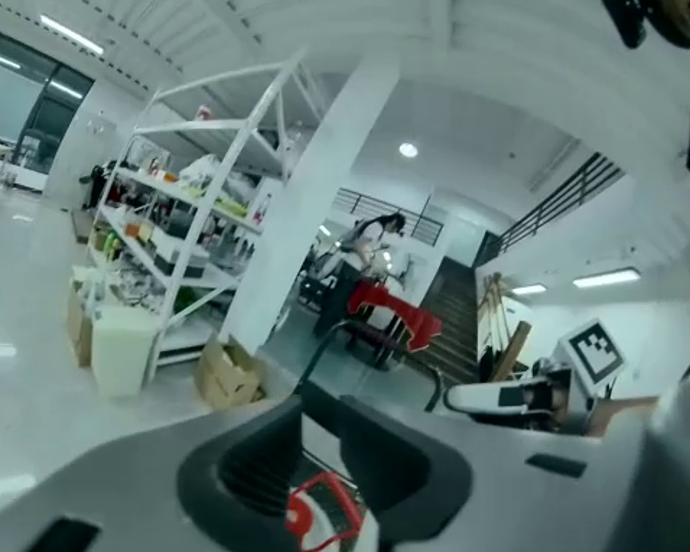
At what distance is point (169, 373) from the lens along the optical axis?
0.983 m

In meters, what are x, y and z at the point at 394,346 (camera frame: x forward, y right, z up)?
(0.805, 0.194, -0.266)

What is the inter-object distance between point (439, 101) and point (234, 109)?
4641mm

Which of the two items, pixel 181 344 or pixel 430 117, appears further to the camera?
pixel 430 117

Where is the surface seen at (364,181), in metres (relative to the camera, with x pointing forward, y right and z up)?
(7.468, 0.724, 3.354)

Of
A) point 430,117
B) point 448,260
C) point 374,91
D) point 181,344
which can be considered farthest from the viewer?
point 448,260

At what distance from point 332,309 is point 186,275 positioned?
4.852 feet

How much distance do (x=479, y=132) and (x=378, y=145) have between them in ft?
9.795

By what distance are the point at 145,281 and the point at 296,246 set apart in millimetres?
1349

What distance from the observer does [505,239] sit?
17.058ft

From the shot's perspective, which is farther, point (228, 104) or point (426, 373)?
point (426, 373)

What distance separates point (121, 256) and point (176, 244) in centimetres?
134.7

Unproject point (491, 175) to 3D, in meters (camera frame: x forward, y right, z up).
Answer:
(5.517, 4.255, 2.914)

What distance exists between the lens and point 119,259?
1.385 m

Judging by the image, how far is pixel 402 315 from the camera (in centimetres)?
189.0

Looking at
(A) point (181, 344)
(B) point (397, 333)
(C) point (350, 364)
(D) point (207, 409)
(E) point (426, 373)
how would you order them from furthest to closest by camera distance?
(E) point (426, 373) > (B) point (397, 333) > (C) point (350, 364) > (A) point (181, 344) > (D) point (207, 409)

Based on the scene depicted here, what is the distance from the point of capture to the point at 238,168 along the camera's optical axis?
1.594 m

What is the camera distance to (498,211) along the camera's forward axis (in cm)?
670.7

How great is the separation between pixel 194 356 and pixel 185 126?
1.466 m

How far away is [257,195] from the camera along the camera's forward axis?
1274mm

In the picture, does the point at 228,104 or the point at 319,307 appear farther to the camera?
the point at 319,307

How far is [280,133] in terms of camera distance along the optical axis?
104.9 centimetres

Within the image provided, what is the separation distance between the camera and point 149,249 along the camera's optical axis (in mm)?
954
